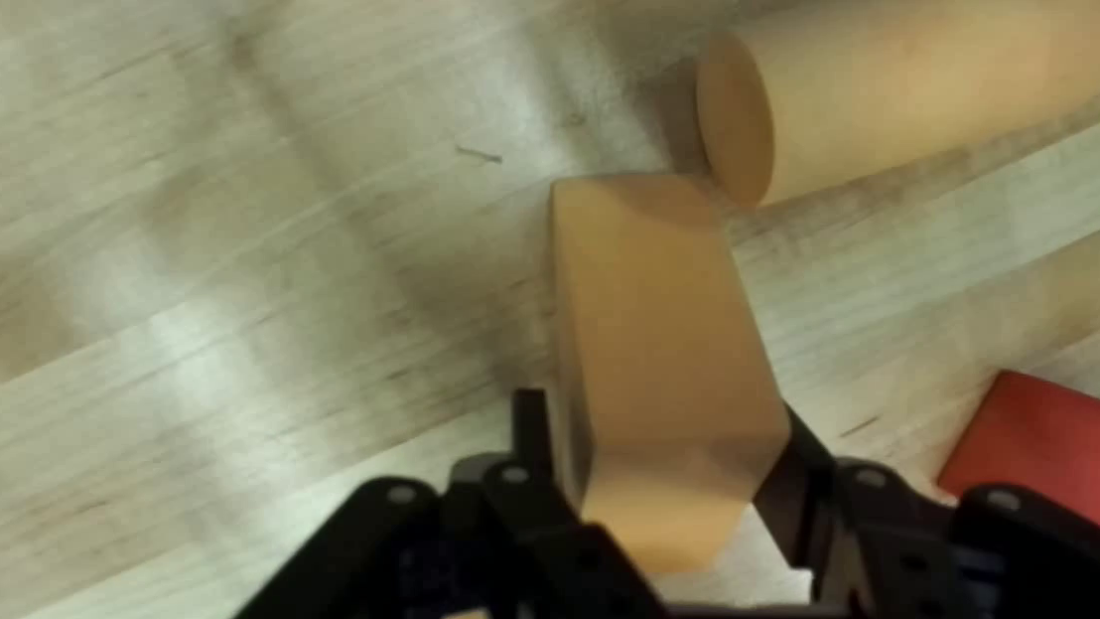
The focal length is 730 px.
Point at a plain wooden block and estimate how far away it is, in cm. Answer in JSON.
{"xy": [674, 413], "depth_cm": 13.0}
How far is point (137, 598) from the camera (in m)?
0.179
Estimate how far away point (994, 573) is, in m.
0.113
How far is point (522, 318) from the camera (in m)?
0.177
